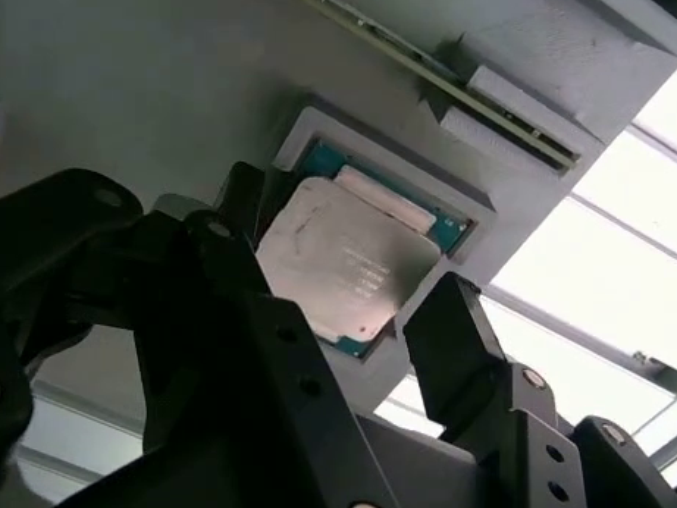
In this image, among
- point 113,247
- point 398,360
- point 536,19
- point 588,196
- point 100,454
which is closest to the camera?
point 113,247

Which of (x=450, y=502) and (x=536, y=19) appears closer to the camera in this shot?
(x=450, y=502)

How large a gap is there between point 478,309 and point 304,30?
3.12 inches

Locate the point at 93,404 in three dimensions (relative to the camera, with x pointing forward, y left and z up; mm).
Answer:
(212, 92, -57)

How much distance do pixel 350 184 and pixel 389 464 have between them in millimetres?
80

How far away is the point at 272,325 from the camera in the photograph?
8.9 cm

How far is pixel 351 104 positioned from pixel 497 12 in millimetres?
40

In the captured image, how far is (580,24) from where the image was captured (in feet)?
0.459

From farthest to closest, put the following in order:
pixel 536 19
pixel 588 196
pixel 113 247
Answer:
pixel 588 196
pixel 536 19
pixel 113 247

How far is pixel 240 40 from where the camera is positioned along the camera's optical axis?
0.464ft

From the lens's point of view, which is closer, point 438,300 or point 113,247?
point 113,247

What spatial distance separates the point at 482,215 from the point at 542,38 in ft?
0.144

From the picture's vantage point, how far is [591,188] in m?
0.169

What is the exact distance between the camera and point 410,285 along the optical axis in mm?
159

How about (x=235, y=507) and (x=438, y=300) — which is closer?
(x=235, y=507)

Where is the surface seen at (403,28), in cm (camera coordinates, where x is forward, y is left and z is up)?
(14.0, -1.5, 5.3)

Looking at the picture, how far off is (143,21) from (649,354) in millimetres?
187

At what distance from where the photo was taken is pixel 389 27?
139mm

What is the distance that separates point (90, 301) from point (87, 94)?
0.074 meters

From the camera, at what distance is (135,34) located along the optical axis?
141 millimetres

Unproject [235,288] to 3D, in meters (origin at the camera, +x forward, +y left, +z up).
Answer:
(0.097, 0.017, -0.006)

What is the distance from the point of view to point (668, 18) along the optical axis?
0.116 meters

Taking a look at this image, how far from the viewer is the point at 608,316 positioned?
0.628 ft
